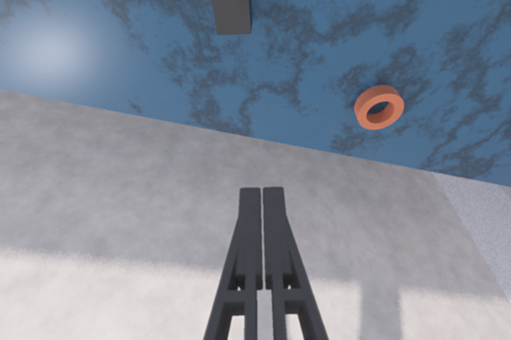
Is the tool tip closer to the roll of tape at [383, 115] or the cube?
The cube is closer.
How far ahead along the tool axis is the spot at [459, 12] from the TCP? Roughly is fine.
Roughly 0.19m ahead of the tips.
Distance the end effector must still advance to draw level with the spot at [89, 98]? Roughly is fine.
0.21m more.
